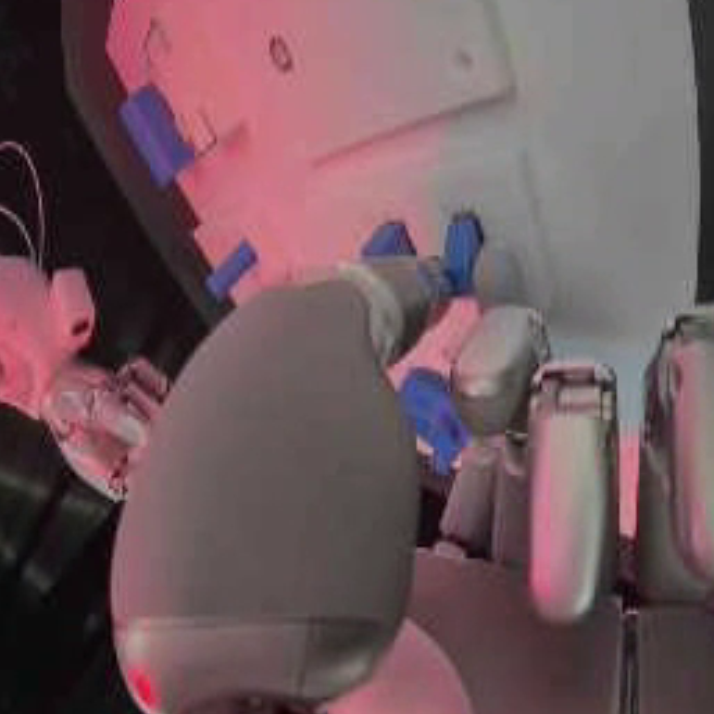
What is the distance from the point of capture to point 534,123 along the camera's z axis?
94 mm

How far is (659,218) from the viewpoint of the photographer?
0.083 m

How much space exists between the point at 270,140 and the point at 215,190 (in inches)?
4.42

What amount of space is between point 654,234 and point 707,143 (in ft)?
0.094

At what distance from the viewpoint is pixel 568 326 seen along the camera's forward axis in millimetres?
130

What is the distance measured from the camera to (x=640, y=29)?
5.9 cm

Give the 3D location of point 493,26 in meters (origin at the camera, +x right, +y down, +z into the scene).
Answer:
(0.035, -0.073, 0.082)

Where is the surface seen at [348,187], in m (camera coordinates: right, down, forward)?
(-0.005, -0.061, 0.164)

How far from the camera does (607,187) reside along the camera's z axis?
9.0cm

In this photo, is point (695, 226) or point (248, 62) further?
point (248, 62)

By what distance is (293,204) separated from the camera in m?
0.205

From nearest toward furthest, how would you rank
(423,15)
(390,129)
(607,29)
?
1. (607,29)
2. (423,15)
3. (390,129)

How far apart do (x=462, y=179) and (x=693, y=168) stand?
74 millimetres

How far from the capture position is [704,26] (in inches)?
1.89

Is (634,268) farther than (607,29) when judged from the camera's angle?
Yes

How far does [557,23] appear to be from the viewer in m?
0.073

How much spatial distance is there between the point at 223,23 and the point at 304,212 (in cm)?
9.0

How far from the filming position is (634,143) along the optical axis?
0.251ft

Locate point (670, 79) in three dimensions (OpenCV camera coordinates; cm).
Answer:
(7.6, -5.6, 6.1)

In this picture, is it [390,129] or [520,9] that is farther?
[390,129]

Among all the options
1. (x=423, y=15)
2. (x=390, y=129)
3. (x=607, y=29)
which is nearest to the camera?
(x=607, y=29)

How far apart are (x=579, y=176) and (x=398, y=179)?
69 millimetres

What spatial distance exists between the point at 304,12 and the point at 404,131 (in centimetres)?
5.3
